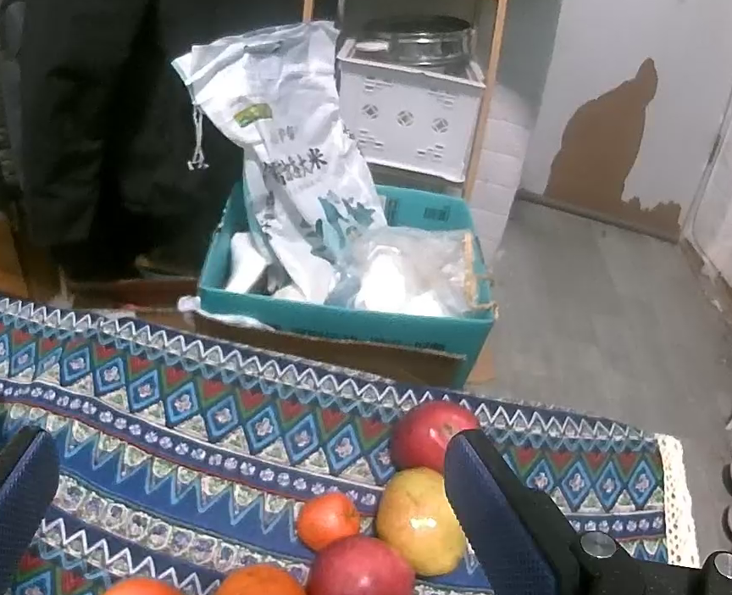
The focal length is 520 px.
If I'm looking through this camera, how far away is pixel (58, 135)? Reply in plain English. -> Roughly 0.556 metres.
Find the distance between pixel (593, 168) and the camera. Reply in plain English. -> It's roughly 1.597 metres from the lens.
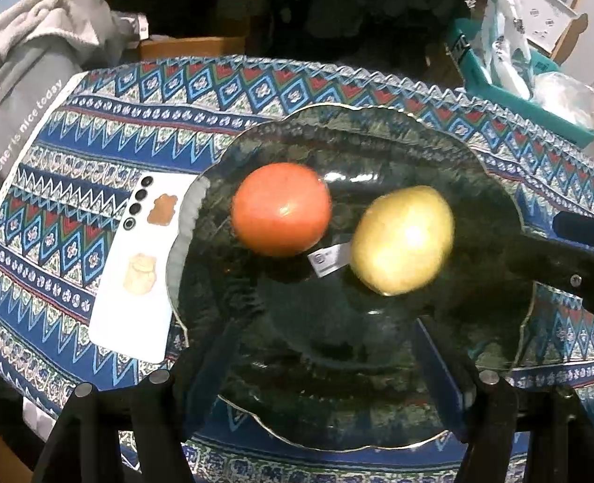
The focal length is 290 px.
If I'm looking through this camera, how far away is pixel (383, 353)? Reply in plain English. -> Roughly 0.185 metres.
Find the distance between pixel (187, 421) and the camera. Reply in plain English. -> It's roughly 0.062 metres from the lens.
